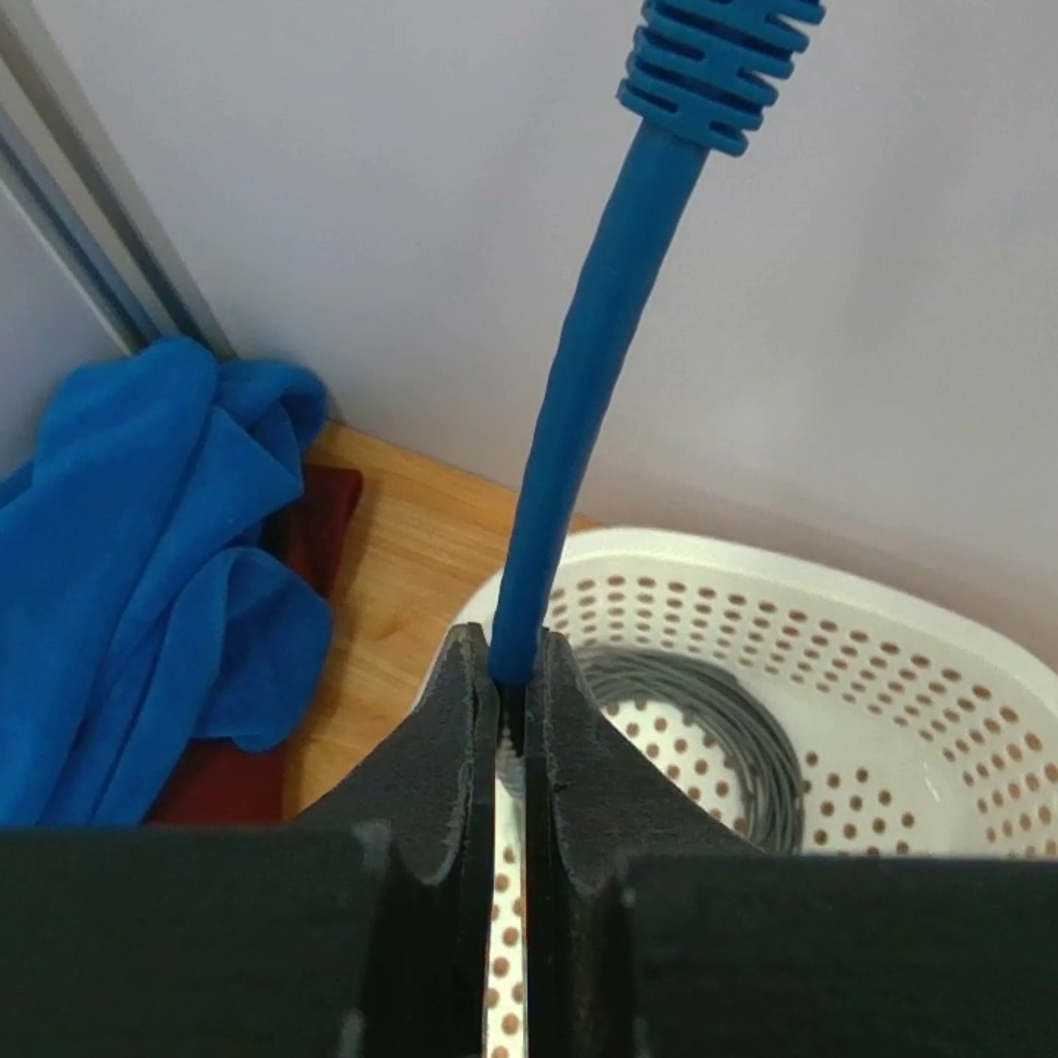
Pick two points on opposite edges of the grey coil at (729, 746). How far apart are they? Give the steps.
Physical span: about 10.0 cm
Edges: (617, 646), (802, 812)
Apparent span = sqrt((802 - 617)^2 + (812 - 646)^2) = 249 px
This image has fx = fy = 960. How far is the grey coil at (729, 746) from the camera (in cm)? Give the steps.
Distance = focal length * physical span / apparent span = 960 * 10.0 / 249 = 38.6 cm
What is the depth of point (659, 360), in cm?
31.6
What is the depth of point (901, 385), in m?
0.28
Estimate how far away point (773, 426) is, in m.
0.32
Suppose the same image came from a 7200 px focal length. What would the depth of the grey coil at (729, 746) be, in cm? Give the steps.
Distance = focal length * physical span / apparent span = 7200 * 10.0 / 249 = 289.2 cm
